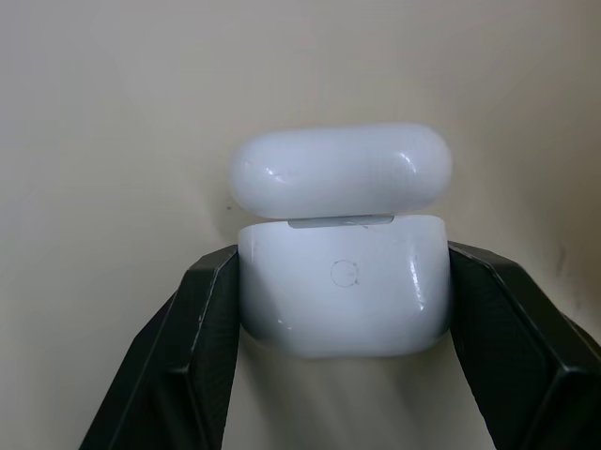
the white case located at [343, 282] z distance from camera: 8.1 cm
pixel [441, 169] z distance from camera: 7.8 cm
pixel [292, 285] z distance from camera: 8.1 cm
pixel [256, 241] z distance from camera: 8.6 cm
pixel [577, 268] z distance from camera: 9.7 cm
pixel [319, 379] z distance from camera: 9.3 cm
